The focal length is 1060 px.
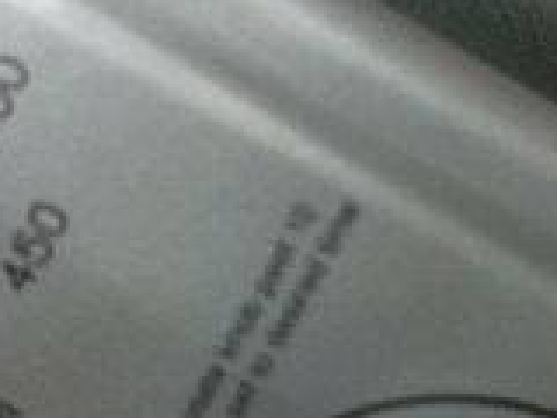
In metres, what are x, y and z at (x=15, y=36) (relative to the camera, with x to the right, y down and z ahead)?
(-0.017, -0.011, 0.072)

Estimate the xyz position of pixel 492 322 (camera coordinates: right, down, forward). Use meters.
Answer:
(0.015, 0.008, 0.071)

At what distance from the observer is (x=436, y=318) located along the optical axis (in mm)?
72

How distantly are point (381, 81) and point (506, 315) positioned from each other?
18 mm

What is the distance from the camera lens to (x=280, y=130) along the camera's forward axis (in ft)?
0.233

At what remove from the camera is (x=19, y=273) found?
0.240ft

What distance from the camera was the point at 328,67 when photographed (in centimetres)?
7.1

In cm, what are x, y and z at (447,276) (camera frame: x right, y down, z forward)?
(1.1, 0.5, 7.1)

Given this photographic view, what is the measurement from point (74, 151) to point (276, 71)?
0.014 meters

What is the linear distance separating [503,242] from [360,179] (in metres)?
0.011

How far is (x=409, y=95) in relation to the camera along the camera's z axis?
71 mm

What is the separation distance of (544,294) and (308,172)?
0.018 meters

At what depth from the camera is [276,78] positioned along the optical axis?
0.232 feet

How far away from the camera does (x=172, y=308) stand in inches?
2.86

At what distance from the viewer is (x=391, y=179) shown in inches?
2.78

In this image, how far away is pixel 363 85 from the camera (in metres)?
0.071
